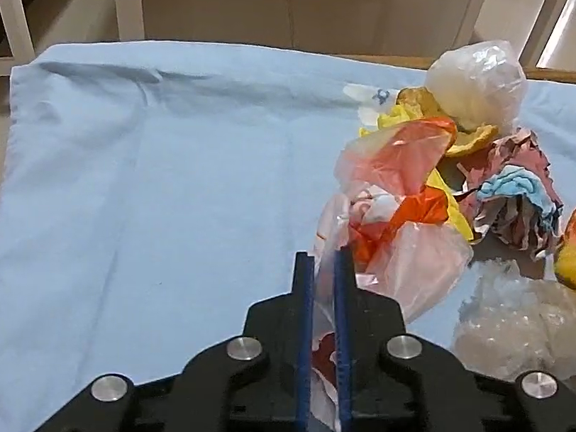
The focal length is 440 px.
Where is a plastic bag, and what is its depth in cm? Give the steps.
Location: (476, 84)
Edges: (468, 129), (482, 42)
Span in the image = √((482 − 468)² + (129 − 42)²) = 88 px
Real span ≈ 5.4 cm
Depth = focal length × real span ÷ span in the image = 440 × 5.4 ÷ 88 = 27.0 cm
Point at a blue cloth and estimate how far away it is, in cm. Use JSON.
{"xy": [169, 174], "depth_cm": 22.1}
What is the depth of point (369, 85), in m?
0.288
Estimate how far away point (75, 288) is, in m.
0.166
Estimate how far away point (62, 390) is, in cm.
13.3
